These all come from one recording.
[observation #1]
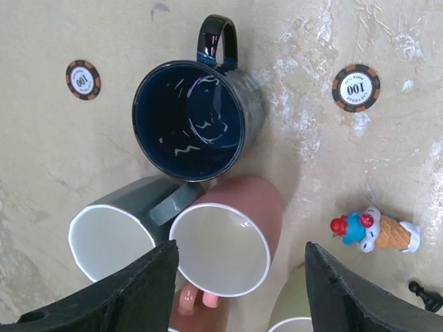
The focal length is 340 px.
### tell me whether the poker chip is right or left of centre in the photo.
right

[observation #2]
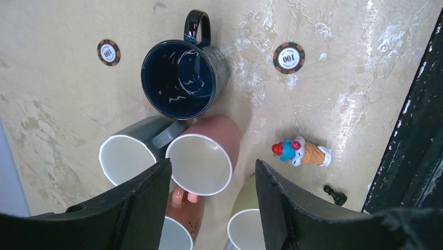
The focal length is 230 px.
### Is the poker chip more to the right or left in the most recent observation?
right

